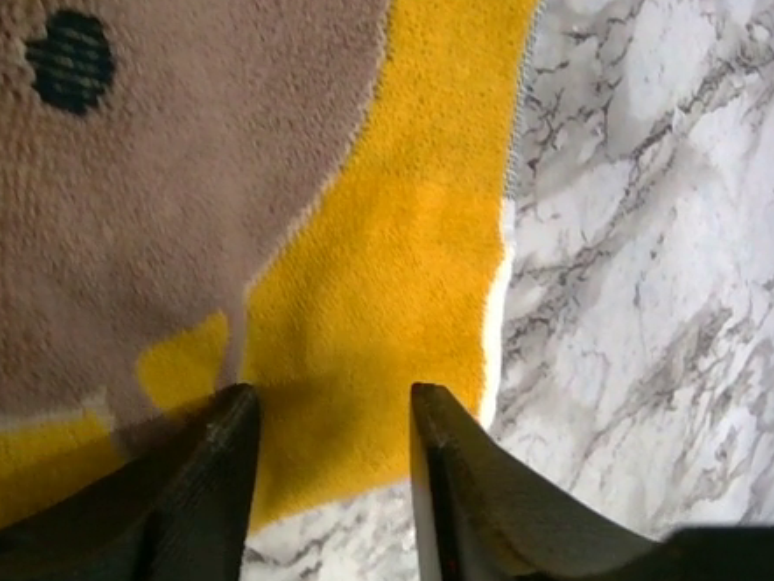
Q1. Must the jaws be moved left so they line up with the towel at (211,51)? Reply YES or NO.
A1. YES

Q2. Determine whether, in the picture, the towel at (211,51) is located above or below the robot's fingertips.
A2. above

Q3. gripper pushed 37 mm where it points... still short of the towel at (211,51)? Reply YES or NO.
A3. NO

